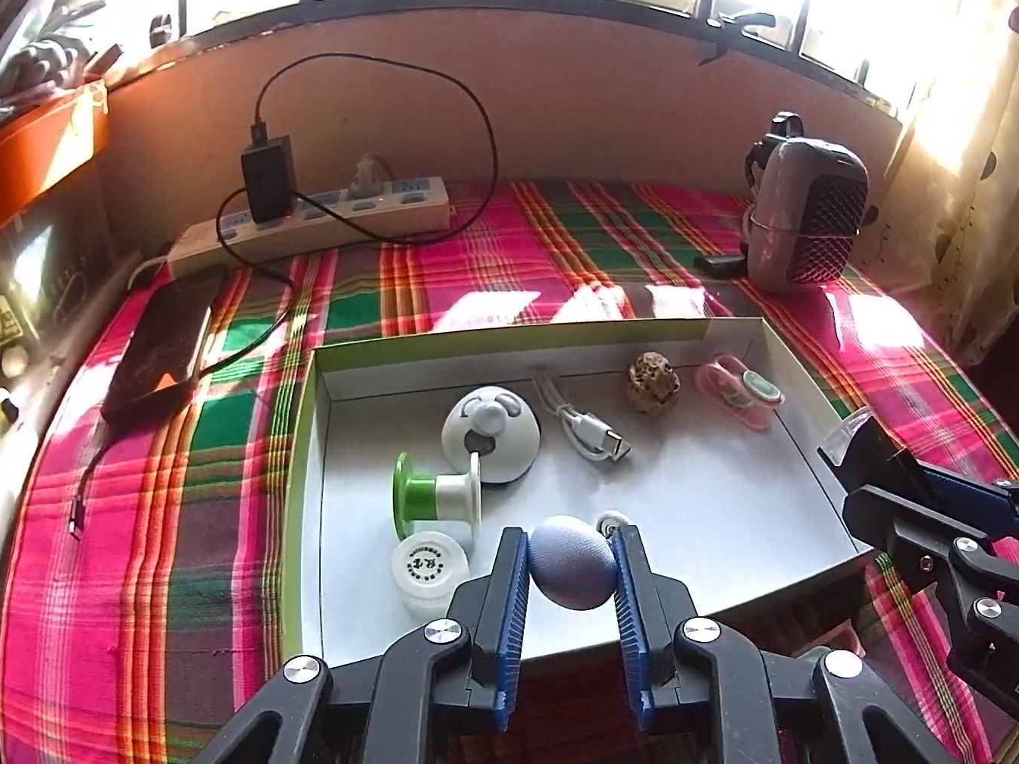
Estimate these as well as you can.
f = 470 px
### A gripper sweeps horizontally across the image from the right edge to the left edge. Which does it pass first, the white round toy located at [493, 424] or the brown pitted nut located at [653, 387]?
the brown pitted nut

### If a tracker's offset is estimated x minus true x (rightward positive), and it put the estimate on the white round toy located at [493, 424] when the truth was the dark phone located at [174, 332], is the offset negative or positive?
positive

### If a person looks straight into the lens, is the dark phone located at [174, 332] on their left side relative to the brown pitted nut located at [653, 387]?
no

